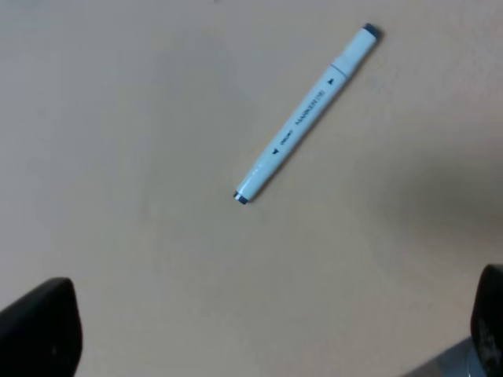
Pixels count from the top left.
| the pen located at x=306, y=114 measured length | 0.152 m |
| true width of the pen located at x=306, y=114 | 0.016 m |
